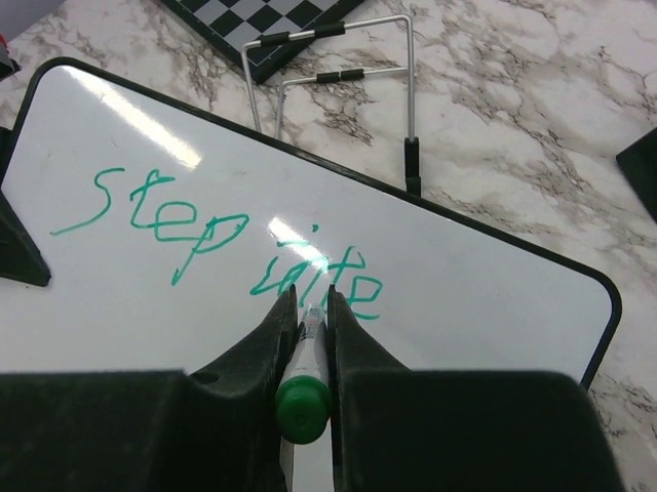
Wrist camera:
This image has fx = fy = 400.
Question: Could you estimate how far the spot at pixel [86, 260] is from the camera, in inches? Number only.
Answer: 11.0

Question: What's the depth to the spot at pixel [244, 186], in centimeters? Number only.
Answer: 27.3

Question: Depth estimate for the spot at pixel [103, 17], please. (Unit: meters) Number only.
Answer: 0.586

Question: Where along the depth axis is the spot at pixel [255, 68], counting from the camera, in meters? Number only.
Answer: 0.467

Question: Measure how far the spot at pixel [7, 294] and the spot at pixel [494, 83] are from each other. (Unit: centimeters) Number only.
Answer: 47.7

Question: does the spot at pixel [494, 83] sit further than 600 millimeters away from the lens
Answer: no

